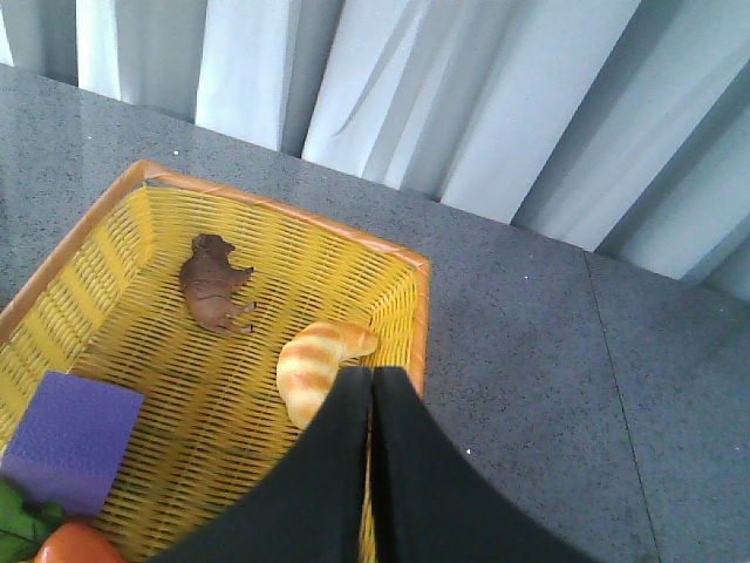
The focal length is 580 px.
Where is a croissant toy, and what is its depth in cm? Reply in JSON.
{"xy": [313, 364], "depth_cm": 45.6}
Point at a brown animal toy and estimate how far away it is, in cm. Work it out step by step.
Pixel: (217, 293)
Opposite edges: (214, 235), (219, 333)
Apparent size = sqrt((219 - 214)**2 + (333 - 235)**2) = 98 px
Physical size ~ 8.8 cm
Distance from the camera = focal length * physical size / apparent size = 580 * 8.8 / 98 = 52.1 cm
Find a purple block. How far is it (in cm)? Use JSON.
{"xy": [72, 439], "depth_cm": 34.0}
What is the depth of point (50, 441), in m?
0.33
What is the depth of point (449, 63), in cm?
61.2
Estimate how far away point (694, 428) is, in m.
0.60
